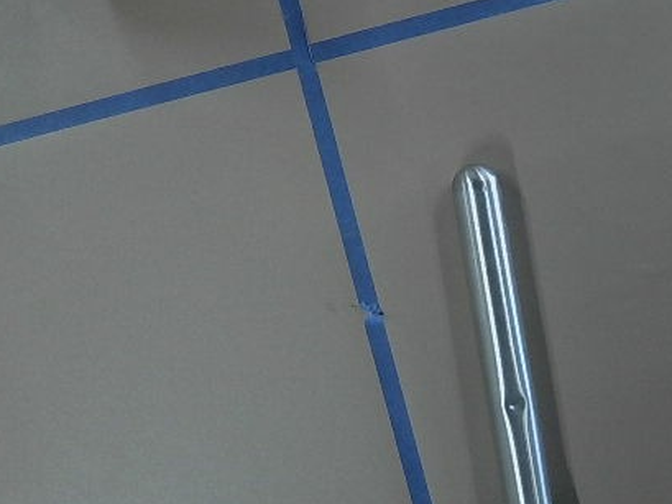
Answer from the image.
1. From the camera, how far is the point at 593,368 (inches)? Round it. Digits only.
15
2. How far is the point at 362,107 from where the picture was taken (inches)? Round it. Digits only.
15
3. Depth to the point at 462,312, please. In inches, please. Round it. Digits only.
15
4. Compute the depth of the point at 400,330 in camera coordinates. In inches, please. Round it. Digits only.
16
5. Guess how far the point at 135,501 is from the lens. In inches, please. Round it. Digits only.
16
6. Give me the depth of the point at 455,243. In inches, please. Round it. Digits only.
15
